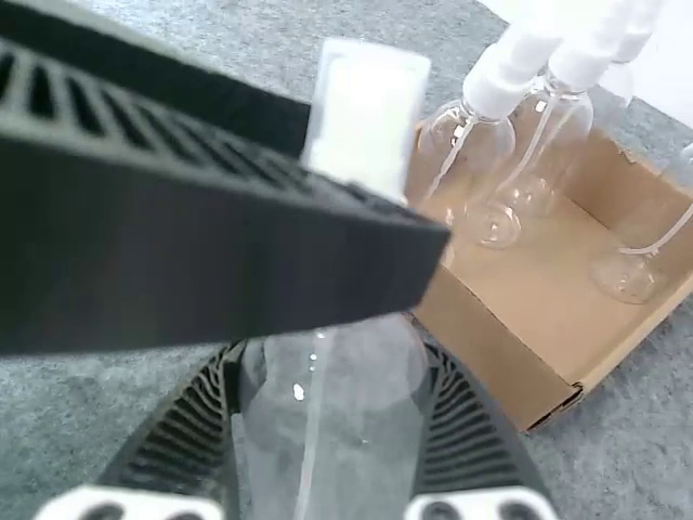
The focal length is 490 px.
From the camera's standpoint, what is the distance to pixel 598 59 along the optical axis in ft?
0.662

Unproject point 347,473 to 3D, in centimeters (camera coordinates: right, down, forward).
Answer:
(-0.2, 4.8, 11.1)

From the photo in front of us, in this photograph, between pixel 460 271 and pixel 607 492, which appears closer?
pixel 607 492

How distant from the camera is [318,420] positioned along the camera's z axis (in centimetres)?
10.8

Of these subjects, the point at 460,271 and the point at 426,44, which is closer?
the point at 460,271

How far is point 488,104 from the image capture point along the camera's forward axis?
186mm

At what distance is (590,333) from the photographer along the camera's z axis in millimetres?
269

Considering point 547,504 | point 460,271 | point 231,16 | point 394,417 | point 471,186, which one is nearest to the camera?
point 547,504

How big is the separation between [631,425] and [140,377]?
236 mm

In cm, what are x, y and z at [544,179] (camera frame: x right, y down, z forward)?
(12.3, -5.4, 32.2)

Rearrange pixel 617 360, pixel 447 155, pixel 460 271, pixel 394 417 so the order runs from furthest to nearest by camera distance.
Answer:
pixel 460 271 > pixel 447 155 > pixel 617 360 > pixel 394 417

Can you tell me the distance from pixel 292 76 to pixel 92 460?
28.1 cm

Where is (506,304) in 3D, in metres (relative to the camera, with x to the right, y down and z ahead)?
(0.083, 0.024, 0.271)

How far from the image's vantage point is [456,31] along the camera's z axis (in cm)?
43.5

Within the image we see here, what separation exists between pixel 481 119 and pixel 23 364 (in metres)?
0.223

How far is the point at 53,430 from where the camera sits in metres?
0.203

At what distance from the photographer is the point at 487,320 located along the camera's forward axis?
0.678 feet

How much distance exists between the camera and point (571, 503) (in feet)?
0.709

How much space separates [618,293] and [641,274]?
0.024m

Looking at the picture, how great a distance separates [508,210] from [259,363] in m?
0.238

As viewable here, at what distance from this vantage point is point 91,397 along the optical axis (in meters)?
0.213

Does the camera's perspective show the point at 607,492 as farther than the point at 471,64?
No

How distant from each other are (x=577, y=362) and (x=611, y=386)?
2.0 centimetres
